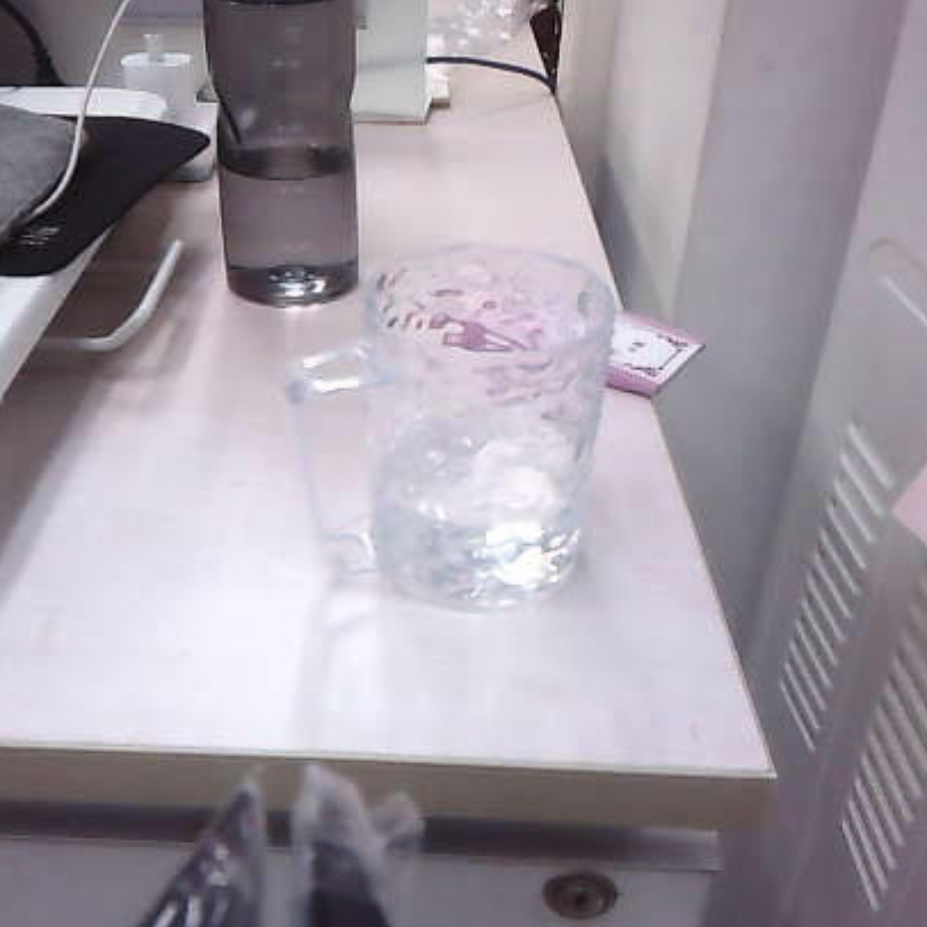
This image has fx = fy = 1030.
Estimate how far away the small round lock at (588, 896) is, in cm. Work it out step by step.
Real size ≈ 2.5 cm
Edge pixels: (542, 896), (617, 896)
Size in pixels = 617 - 542 = 75 px
Depth = focal length × real size / size in pixels = 1030 × 2.5 / 75 = 34.3 cm
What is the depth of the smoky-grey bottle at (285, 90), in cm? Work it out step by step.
Real size ≈ 6.5 cm
Edge pixels: (215, 89), (352, 92)
Size in pixels = √((352 - 215)² + (92 - 89)²) = 137 px
Depth = focal length × real size / size in pixels = 1030 × 6.5 / 137 = 48.9 cm
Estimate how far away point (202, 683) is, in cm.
31.4
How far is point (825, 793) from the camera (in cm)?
50.8
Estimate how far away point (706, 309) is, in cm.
54.6
